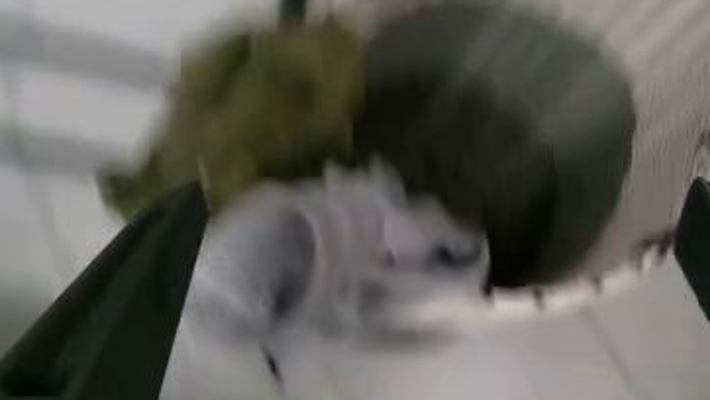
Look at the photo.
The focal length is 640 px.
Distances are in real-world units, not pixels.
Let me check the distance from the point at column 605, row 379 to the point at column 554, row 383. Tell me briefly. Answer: About 8.9 cm, straight-line.
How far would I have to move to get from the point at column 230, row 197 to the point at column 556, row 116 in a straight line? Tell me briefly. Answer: ~54.0 cm
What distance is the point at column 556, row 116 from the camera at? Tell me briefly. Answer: Maybe 81.3 cm.
